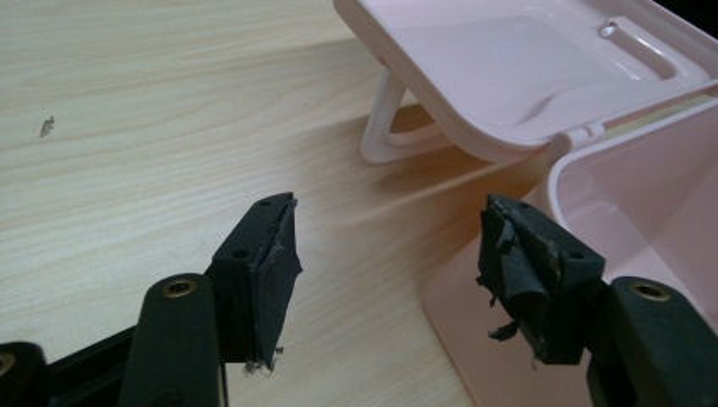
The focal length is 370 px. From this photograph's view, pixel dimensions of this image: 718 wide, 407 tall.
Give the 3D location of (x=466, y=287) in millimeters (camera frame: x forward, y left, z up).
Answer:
(186, -54, -42)

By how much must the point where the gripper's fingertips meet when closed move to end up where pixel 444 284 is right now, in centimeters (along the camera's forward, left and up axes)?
(9.0, -3.8, -3.7)

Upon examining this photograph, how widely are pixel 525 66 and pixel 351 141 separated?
0.126 m

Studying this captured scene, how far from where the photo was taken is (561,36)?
10.21 inches

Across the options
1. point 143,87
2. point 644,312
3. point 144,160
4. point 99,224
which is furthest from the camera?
point 143,87

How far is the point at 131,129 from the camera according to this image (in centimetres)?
23.9

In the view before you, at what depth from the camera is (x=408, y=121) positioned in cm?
29.9

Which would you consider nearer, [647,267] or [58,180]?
[58,180]

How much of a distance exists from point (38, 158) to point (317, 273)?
179mm

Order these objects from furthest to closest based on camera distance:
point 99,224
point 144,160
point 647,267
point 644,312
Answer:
point 647,267, point 144,160, point 99,224, point 644,312

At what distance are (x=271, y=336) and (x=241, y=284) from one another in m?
0.017

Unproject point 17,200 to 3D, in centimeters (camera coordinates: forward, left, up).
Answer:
(20.2, 18.9, 0.1)

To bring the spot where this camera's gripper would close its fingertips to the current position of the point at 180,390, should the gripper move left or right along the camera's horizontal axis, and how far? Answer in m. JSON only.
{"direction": "left", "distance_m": 0.033}

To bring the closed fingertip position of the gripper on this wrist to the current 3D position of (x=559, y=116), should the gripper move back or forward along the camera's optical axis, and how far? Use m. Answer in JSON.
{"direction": "forward", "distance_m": 0.053}

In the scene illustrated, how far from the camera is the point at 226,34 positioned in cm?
29.9

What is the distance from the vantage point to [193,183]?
9.09 inches

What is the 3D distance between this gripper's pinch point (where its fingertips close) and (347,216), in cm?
13.3

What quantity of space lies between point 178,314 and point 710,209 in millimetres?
332

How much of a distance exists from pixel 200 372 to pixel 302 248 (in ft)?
0.580

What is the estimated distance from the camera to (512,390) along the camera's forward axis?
0.172 metres

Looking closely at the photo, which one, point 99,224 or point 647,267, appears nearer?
point 99,224

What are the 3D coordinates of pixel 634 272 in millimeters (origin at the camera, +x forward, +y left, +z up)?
(278, -210, -52)

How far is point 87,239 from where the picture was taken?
201mm

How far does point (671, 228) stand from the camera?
10.82 inches

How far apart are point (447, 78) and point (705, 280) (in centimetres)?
24.5

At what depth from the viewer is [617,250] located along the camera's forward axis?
0.936 ft
